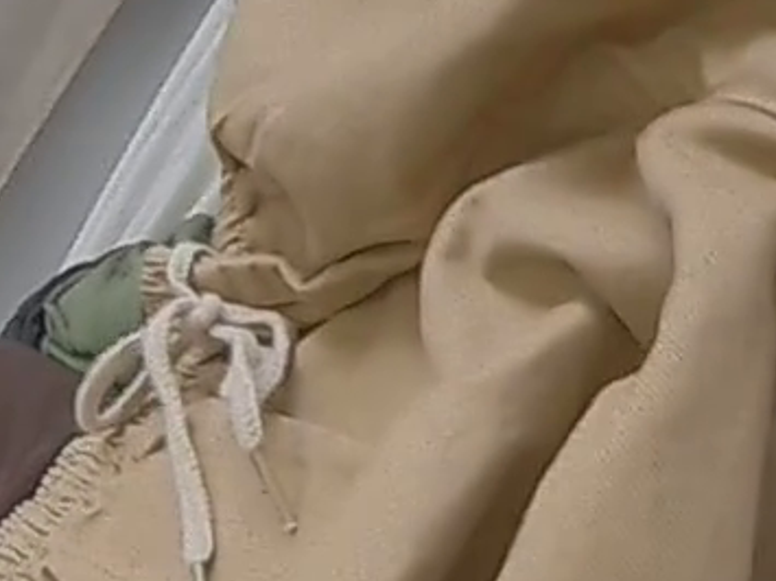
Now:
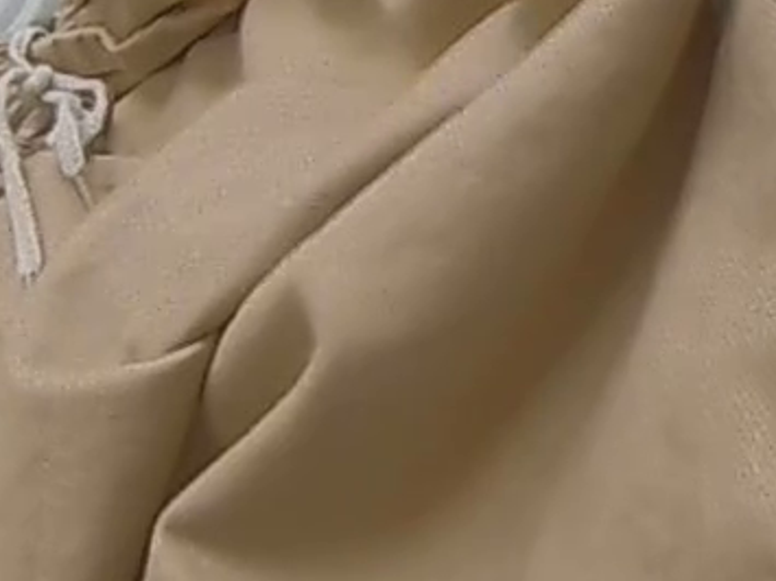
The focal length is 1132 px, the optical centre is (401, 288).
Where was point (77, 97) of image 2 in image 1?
[252, 334]
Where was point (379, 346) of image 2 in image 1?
moved
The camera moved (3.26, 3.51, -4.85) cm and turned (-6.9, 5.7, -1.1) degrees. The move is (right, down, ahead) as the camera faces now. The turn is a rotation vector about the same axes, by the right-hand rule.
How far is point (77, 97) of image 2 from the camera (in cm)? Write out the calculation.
Same point in image 1: (252, 334)
Lens distortion: too large to triangulate
Estimated depth ≈ 34.9 cm
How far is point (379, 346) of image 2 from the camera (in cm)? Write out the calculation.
Same point in image 1: it moved, so can't triangulate
Estimated depth ≈ 11.9 cm
